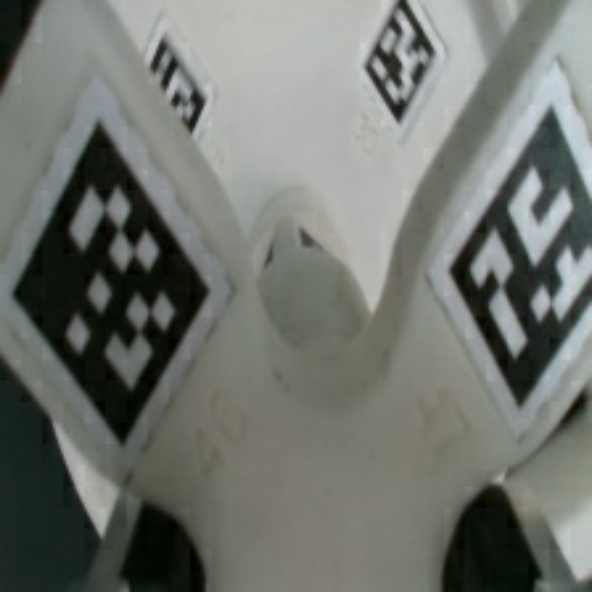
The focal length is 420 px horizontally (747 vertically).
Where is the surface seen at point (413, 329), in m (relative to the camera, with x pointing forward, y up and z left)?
(0.062, -0.003, -0.017)

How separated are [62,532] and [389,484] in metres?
0.180

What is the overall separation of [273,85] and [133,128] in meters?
0.116

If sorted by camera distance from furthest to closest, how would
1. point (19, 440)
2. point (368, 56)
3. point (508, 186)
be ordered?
point (19, 440) > point (368, 56) > point (508, 186)

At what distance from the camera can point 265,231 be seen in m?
0.149

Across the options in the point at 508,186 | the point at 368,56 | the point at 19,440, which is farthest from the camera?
the point at 19,440

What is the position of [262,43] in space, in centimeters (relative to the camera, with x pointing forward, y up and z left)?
(16.1, 5.4, 1.4)

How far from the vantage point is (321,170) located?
170 millimetres

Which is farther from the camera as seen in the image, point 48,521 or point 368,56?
point 48,521

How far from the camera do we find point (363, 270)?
0.178 meters

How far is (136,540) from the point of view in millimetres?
68

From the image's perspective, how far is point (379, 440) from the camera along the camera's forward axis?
68mm

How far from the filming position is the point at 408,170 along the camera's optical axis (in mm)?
172

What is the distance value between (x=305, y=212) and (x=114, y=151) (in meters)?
0.092

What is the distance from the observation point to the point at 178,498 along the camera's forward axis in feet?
0.227

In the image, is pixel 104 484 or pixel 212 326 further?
pixel 104 484

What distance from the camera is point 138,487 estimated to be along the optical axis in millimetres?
68

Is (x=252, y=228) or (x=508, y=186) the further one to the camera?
(x=252, y=228)

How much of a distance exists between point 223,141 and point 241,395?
11.2 cm

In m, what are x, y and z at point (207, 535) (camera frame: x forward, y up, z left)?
(0.071, -0.023, 0.016)

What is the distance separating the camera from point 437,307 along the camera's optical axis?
61 mm

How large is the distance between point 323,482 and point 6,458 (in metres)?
0.178
